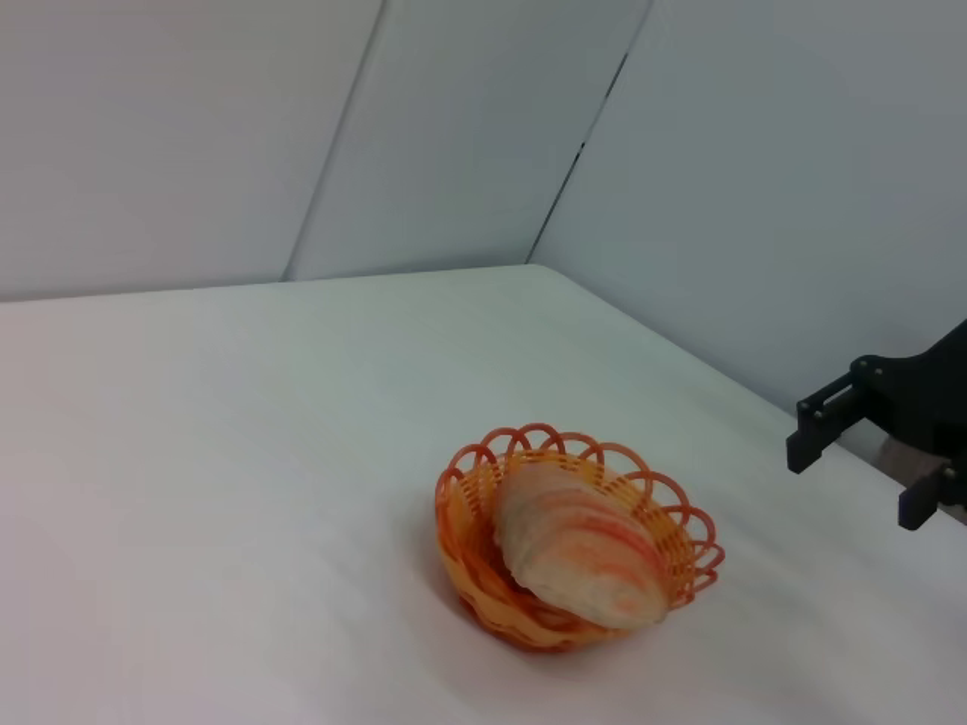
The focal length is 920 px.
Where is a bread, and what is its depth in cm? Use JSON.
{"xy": [582, 552], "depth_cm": 36.9}
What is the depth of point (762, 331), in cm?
86.2
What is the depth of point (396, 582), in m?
0.399
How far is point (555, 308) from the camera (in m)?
0.840
